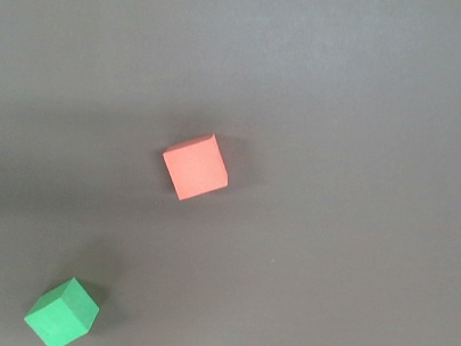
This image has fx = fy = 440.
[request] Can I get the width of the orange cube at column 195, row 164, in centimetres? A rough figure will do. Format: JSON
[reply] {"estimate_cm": 7}
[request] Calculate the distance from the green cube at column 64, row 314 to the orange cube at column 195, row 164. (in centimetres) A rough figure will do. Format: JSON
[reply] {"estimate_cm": 27}
